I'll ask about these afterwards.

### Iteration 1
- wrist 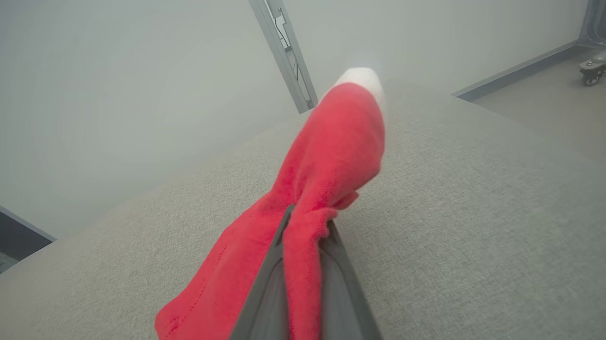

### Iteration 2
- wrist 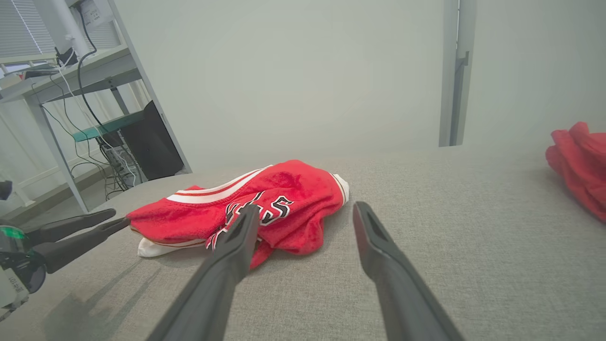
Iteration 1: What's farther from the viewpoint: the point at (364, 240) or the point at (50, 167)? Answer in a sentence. Checking the point at (364, 240) against the point at (50, 167), the farther from the camera turns out to be the point at (50, 167).
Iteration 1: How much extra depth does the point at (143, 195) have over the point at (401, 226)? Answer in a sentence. Depth-wise, the point at (143, 195) exceeds the point at (401, 226) by 239 mm.
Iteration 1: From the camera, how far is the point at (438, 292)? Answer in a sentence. In camera coordinates, the point at (438, 292) has a depth of 146 mm.
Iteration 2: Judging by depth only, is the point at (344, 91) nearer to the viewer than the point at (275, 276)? no
